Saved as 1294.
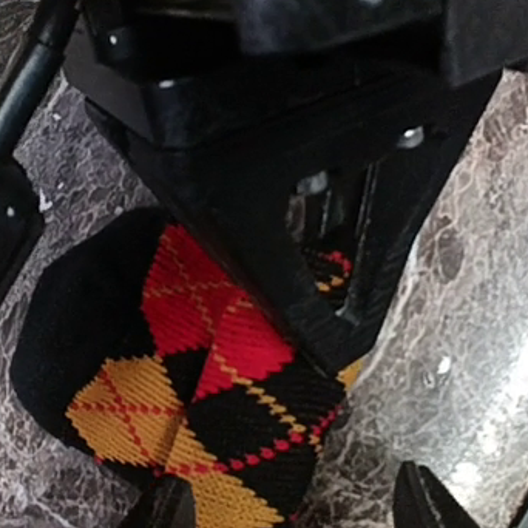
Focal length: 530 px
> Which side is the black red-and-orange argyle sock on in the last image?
Left
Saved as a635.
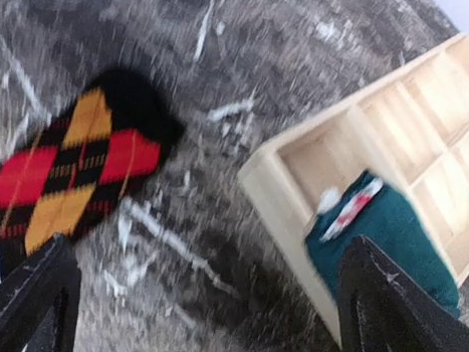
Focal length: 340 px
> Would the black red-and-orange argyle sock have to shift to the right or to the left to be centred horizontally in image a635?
Right
